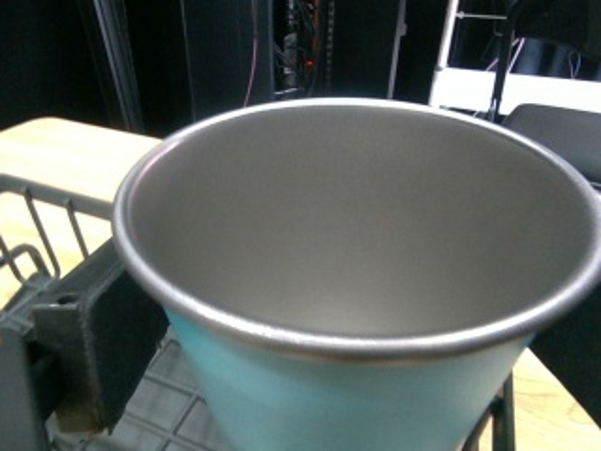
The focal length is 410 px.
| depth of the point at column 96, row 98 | 1.4 metres |
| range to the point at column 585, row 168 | 0.8 metres |
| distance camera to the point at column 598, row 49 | 0.7 metres |
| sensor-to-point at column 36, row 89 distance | 1.2 metres |
